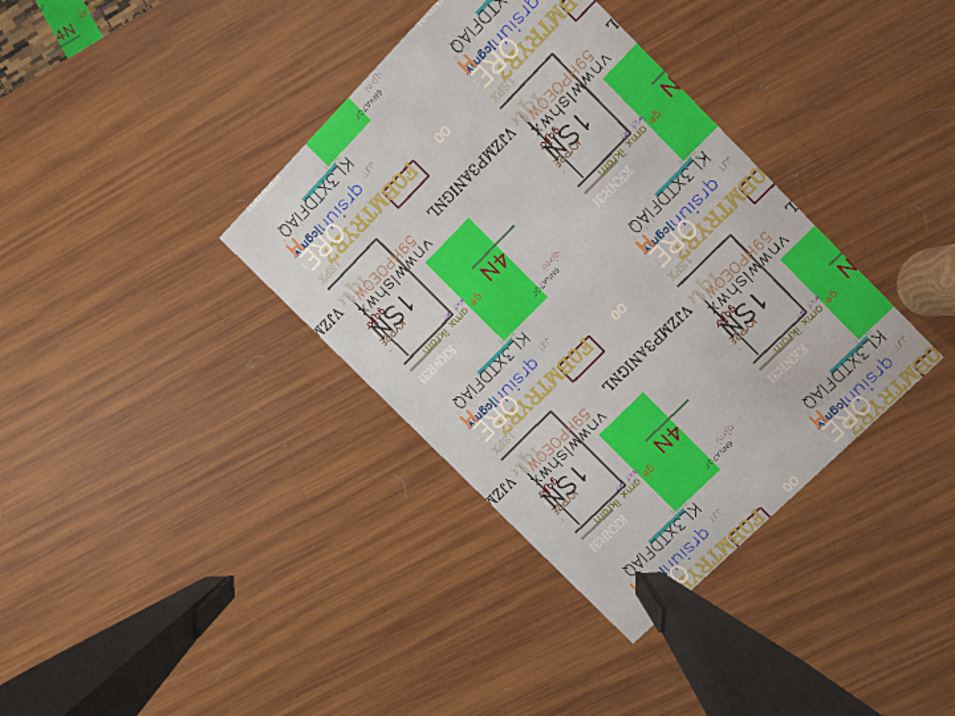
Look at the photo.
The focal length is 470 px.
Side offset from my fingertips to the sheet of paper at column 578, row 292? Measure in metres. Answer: Best guess: 0.062 metres to the right.
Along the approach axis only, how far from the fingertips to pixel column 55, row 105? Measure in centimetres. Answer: About 12.5 centimetres.
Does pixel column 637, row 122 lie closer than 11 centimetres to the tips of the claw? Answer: no
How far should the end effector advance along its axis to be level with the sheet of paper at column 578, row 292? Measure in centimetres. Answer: Looks like 11.5 centimetres.
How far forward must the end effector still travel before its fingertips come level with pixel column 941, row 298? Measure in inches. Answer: 3.5 inches in the pointing direction.
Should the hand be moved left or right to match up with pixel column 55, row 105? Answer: I'd say left.
